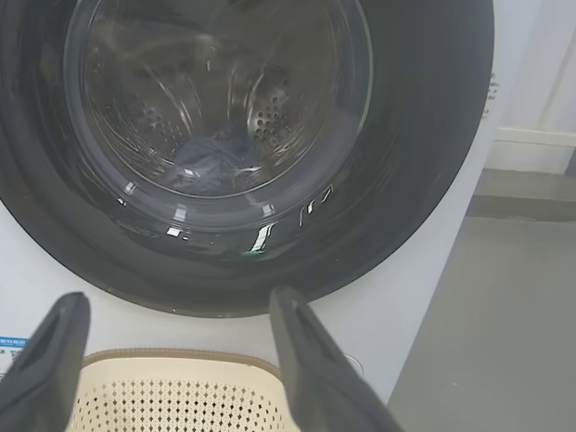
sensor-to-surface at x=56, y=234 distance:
43.5 cm.
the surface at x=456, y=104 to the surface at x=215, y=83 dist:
22.1 cm.
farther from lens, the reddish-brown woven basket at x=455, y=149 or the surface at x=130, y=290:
Not in this picture.
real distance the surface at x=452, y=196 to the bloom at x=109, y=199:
Not in the image.
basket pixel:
x=173, y=355
